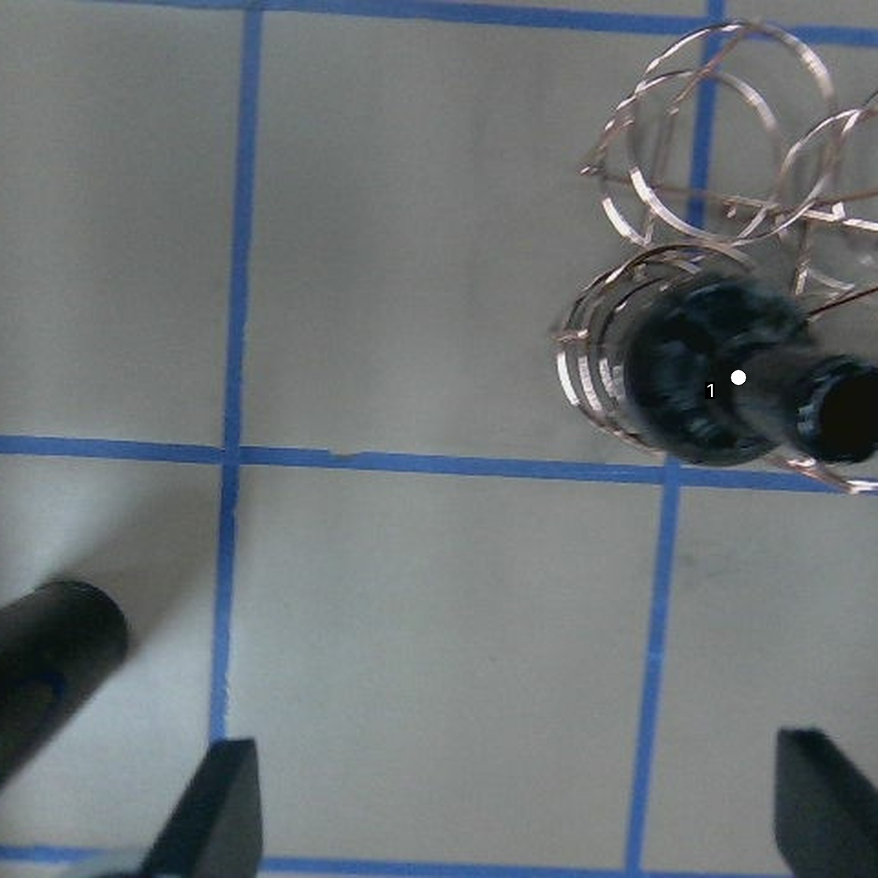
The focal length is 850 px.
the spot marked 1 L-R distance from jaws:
3 in to the right
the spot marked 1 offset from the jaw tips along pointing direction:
4 in
